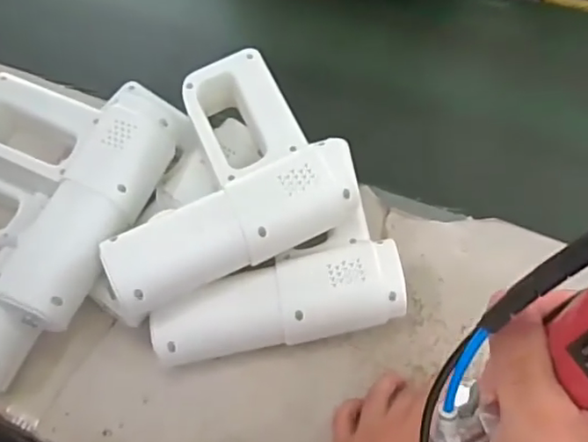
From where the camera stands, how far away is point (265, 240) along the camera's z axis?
0.46m

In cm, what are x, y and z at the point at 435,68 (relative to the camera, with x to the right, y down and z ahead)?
(20.6, -22.2, 86.2)

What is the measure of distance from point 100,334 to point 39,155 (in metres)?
0.20

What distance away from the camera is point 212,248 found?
44.7 centimetres

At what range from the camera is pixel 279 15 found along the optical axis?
33.25 inches

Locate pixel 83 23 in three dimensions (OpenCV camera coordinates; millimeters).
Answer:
(-283, -266, 785)

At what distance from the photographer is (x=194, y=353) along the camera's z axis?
0.47 m

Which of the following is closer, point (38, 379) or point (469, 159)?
point (38, 379)

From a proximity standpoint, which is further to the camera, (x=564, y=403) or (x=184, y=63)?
(x=184, y=63)

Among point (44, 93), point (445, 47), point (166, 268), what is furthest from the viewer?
point (445, 47)

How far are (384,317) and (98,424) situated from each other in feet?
0.81

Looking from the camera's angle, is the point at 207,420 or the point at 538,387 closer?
the point at 538,387

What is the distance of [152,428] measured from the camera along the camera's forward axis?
469mm

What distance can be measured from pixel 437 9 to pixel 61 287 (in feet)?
2.13

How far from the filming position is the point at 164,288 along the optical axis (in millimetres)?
444

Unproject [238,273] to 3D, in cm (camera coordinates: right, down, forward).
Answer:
(-4.5, 4.3, 47.8)

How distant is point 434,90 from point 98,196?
56.6 centimetres

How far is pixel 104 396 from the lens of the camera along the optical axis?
1.587 feet

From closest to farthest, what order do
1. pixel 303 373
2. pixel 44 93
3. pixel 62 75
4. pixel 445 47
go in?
1. pixel 303 373
2. pixel 44 93
3. pixel 62 75
4. pixel 445 47

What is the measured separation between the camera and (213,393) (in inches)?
19.10

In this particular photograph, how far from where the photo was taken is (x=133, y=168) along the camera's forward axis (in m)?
0.49

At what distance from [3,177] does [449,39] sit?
62.1 cm

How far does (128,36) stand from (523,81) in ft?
1.83
